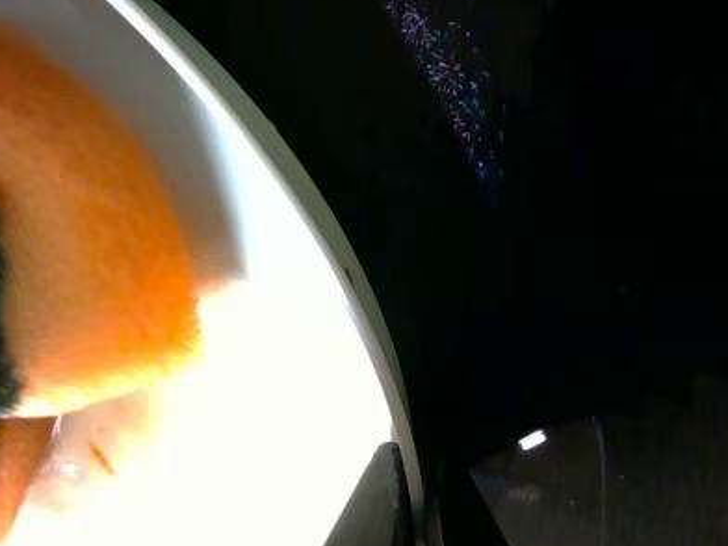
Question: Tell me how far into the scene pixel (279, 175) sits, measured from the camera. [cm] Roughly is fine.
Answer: 8

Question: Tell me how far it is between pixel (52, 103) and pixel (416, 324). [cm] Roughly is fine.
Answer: 6

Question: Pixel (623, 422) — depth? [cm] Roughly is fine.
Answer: 9

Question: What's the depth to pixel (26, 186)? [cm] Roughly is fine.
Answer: 8

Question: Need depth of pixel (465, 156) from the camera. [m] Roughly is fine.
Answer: 0.08

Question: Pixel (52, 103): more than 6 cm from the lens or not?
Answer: yep

